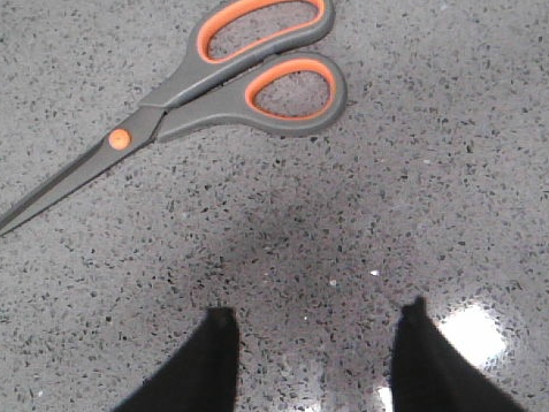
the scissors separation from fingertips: 18.8 centimetres.
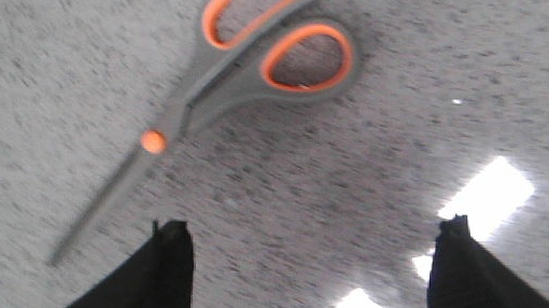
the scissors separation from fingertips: 15.6 centimetres.
